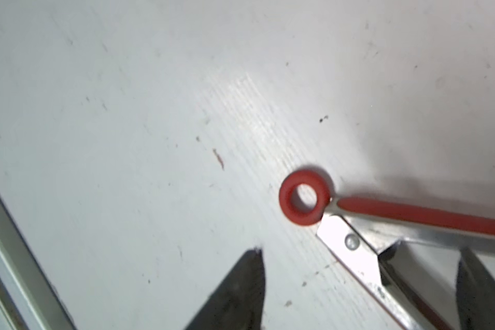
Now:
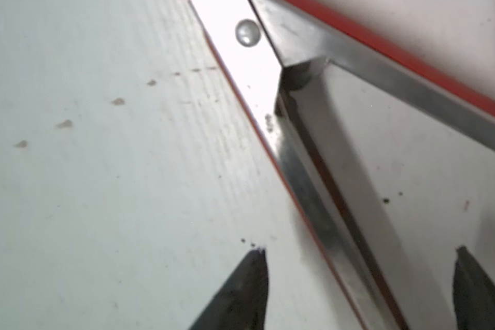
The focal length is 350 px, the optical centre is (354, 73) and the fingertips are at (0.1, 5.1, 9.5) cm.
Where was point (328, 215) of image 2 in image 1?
out of view
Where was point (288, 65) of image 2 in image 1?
[380, 252]
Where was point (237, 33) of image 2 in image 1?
[346, 244]
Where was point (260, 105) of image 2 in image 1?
[372, 282]
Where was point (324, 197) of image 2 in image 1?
out of view
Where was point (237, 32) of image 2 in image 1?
[345, 243]
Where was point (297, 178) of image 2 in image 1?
[409, 323]
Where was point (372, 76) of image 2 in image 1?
[431, 242]
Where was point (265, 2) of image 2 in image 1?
[355, 219]
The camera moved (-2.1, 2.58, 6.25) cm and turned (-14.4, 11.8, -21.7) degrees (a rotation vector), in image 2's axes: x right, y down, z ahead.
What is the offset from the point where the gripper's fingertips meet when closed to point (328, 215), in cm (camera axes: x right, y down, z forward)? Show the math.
Same point in image 1: out of view, so can't triangulate
Estimated depth ≈ 9.6 cm
Right of the camera ≈ -0.7 cm
Down from the camera ≈ 3.6 cm
Offset = (right, down, depth) - fingertips = (-0.7, 3.6, 9.6) - (0.1, 5.1, 9.5) = (-0.8, -1.5, 0.1) cm
Between the fingers? maybe
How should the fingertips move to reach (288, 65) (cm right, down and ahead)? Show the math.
Same point in image 1: (380, 252)
Lens distortion: small, but non-square pixels can throw off triangulation
Estimated depth ≈ 9.0 cm
Right of the camera = (x - centre x) × depth / focal length = (288 - 354) × 9.0 / 350 = -1.7 cm
Down from the camera = (y - centre y) × depth / focal length = (65 - 73) × 9.0 / 350 = -0.2 cm
Offset = (right, down, depth) - fingertips = (-1.7, -0.2, 9.0) - (0.1, 5.1, 9.5) = (-1.8, -5.3, -0.5) cm
Between the fingers? no
